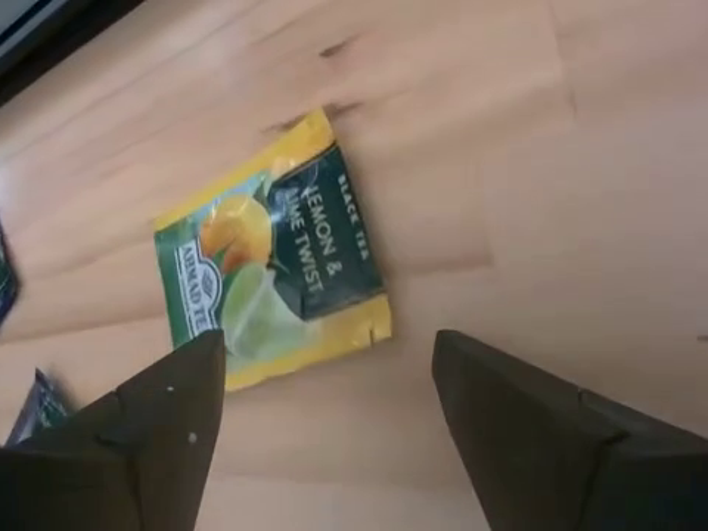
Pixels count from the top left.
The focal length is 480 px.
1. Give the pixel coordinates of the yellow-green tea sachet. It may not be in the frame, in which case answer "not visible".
(272, 273)
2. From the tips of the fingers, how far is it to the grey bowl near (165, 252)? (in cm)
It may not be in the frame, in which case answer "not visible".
not visible
